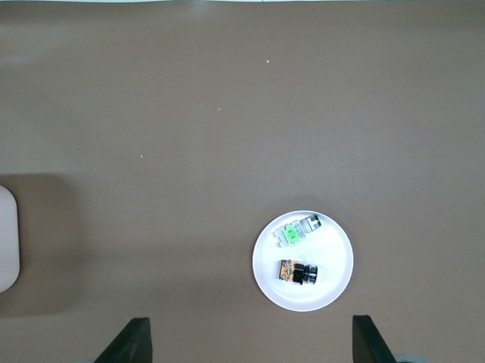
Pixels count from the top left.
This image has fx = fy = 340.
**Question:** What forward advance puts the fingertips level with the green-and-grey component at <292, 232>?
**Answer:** roughly 442 mm

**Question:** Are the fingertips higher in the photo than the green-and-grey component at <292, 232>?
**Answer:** no

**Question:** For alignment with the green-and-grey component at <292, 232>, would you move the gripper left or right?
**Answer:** right

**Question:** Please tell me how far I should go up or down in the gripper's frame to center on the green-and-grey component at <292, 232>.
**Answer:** down: 53 mm

